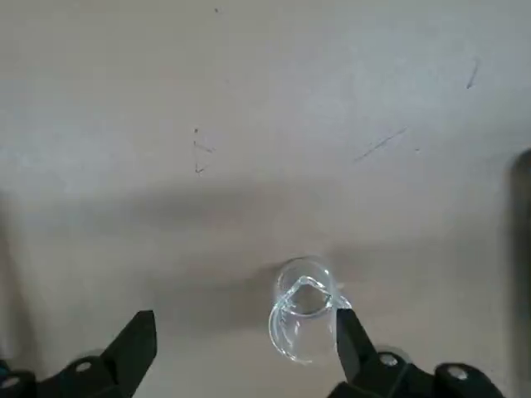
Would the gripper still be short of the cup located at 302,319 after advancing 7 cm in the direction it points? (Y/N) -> Y
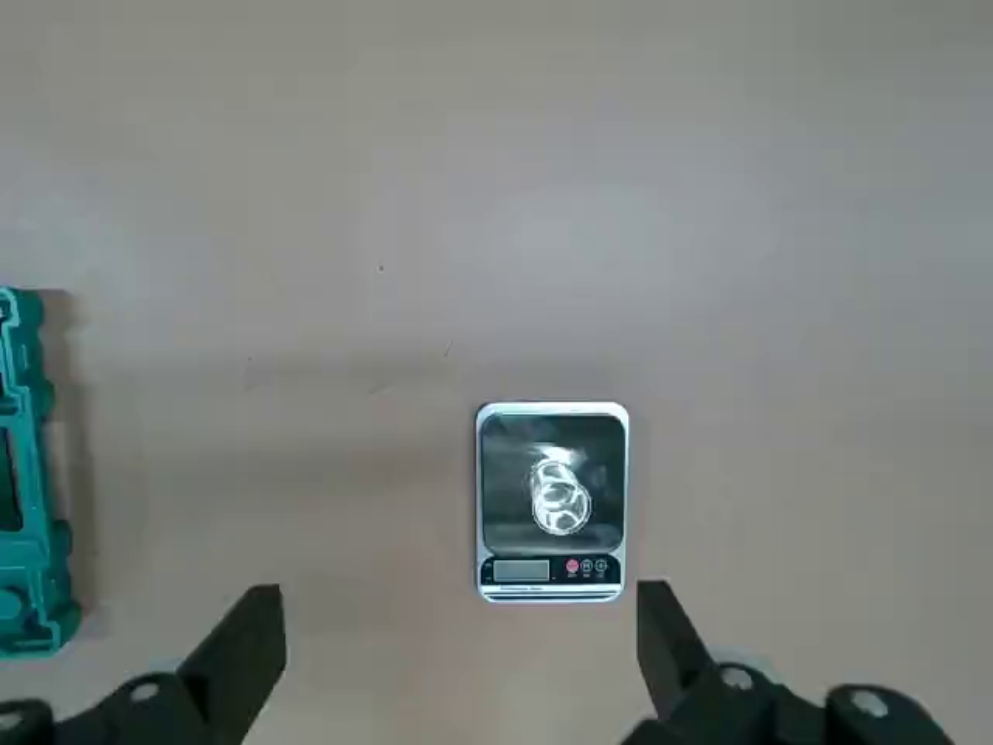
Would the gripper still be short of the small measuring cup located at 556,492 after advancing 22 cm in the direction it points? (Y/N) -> Y
